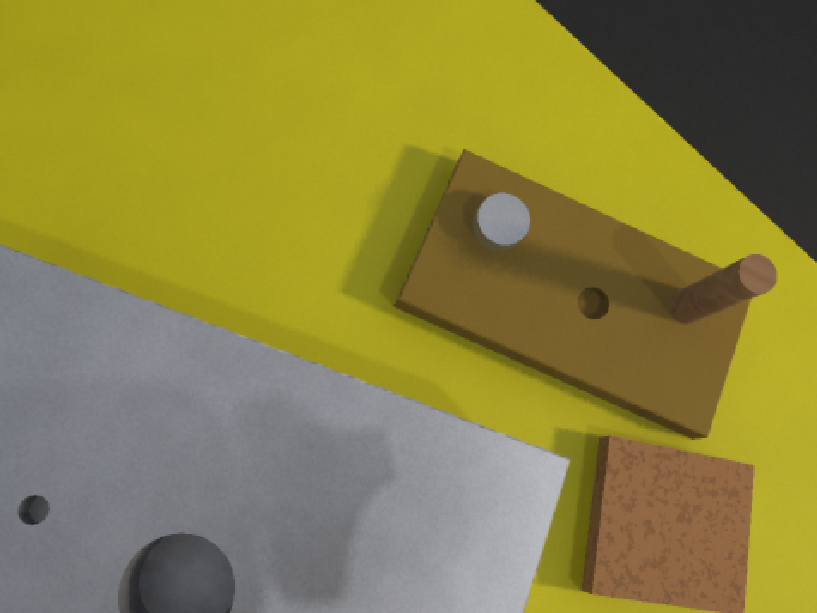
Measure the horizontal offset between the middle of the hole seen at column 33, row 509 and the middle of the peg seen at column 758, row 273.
Roughly 181 millimetres
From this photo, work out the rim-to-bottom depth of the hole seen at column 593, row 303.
Roughly 4 millimetres
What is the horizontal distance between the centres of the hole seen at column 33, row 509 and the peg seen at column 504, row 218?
Roughly 139 millimetres
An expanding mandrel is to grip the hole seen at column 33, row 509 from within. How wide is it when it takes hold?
Roughly 6 millimetres
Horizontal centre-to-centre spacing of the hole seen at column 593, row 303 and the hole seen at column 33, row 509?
Roughly 153 millimetres
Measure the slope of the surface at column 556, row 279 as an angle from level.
Roughly 0 deg
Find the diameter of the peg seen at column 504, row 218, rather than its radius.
Roughly 16 millimetres
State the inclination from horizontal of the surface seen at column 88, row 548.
Roughly 0 deg
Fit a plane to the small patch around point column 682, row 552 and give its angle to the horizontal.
Roughly 11 deg
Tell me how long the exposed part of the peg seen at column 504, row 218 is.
Roughly 8 millimetres
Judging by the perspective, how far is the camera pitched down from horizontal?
Roughly 77 deg
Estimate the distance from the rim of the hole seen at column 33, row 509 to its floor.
Roughly 10 millimetres
